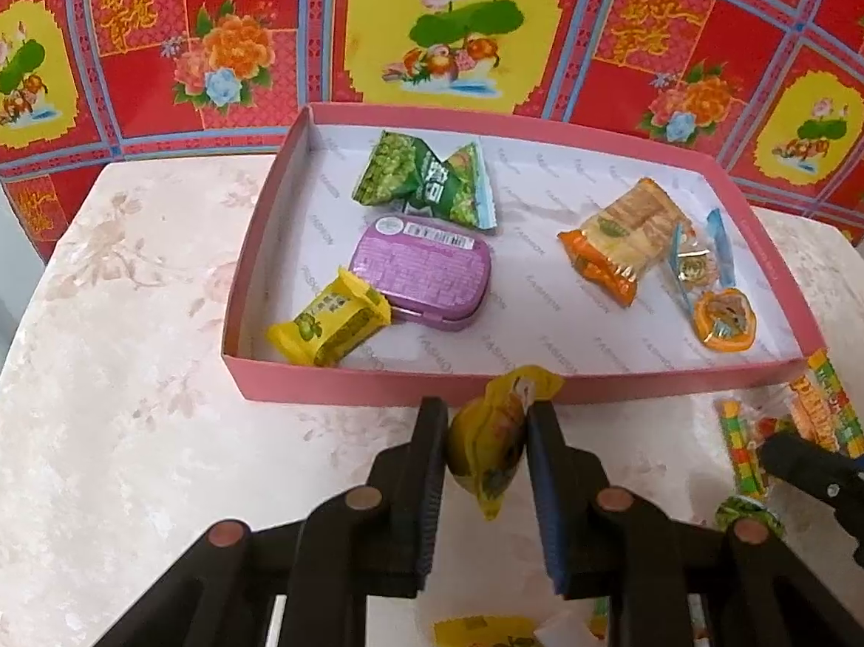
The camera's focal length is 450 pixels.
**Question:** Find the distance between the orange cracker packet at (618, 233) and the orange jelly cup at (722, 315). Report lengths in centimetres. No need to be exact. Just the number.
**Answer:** 7

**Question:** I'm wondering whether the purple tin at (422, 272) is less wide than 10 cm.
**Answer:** Yes

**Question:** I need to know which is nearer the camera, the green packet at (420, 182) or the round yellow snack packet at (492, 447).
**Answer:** round yellow snack packet

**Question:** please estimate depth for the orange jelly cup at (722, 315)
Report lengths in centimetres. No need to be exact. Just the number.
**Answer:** 21

